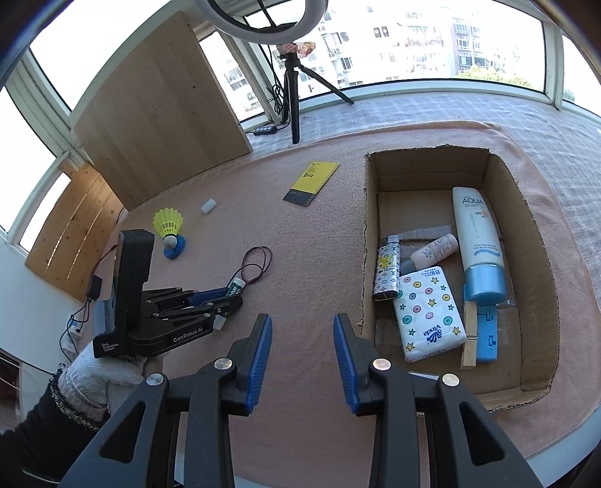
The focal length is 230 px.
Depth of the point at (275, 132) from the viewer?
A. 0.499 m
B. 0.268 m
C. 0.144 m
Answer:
A
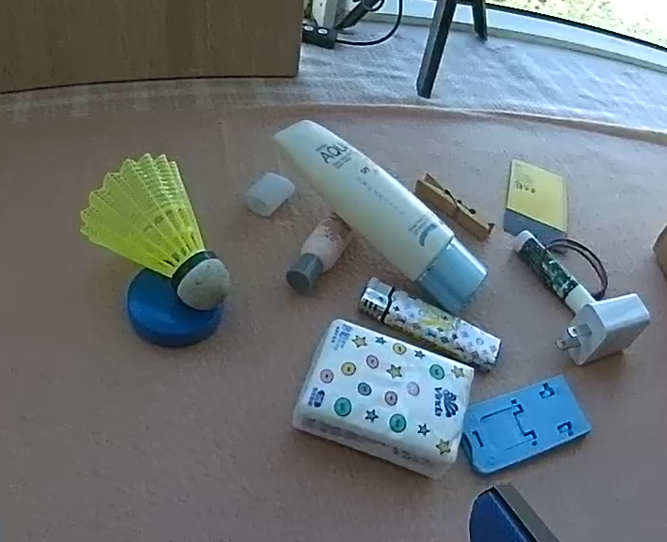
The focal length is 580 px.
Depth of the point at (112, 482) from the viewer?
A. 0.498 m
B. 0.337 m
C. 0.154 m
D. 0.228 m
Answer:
D
